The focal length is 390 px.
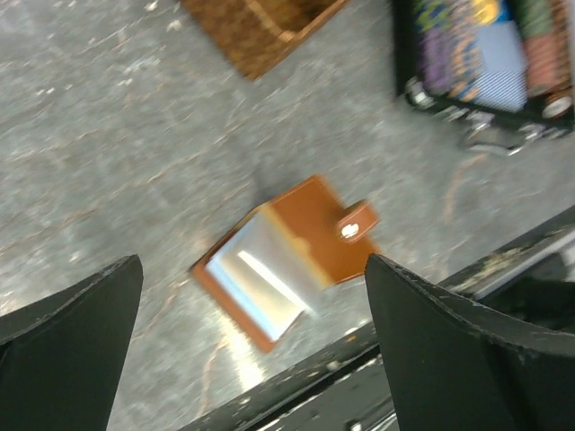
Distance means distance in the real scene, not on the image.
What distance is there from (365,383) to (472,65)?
0.368 m

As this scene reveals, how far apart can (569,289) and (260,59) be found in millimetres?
419

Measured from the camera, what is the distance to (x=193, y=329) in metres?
0.323

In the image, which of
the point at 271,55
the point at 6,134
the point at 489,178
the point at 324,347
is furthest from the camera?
the point at 489,178

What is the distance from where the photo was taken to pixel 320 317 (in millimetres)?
380

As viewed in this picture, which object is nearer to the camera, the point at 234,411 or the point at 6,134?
the point at 6,134

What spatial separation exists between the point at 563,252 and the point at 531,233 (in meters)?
0.066

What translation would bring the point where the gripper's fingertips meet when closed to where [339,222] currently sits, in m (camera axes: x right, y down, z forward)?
(0.053, -0.014, 0.158)

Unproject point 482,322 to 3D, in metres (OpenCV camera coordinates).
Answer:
(0.042, 0.023, 0.086)

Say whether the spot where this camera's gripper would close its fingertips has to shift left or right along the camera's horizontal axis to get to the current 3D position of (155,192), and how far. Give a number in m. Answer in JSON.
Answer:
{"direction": "left", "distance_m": 0.098}

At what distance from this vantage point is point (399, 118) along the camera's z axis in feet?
1.493

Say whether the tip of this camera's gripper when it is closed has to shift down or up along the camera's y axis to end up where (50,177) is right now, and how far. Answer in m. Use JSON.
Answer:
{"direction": "up", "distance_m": 0.048}

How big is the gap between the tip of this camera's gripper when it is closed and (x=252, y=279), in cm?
20.1

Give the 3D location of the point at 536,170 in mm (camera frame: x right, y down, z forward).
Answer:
(345, -63, 563)

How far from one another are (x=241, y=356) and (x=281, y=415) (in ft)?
0.222

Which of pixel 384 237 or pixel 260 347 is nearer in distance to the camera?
pixel 260 347

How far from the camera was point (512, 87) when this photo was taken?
511 millimetres

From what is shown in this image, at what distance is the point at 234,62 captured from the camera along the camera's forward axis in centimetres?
35.8

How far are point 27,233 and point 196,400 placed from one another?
0.189 metres

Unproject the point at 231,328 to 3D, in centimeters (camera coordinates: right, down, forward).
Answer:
(-5.0, 9.9, 33.8)

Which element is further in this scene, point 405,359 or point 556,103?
point 556,103

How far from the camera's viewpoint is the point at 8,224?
26.9 centimetres

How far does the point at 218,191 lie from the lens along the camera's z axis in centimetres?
34.6

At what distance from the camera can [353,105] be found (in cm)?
42.6

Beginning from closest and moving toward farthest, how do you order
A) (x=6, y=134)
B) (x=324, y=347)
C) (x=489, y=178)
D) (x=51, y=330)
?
1. (x=51, y=330)
2. (x=6, y=134)
3. (x=324, y=347)
4. (x=489, y=178)

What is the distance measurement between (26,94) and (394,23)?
393 millimetres

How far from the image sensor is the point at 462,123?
0.502 metres
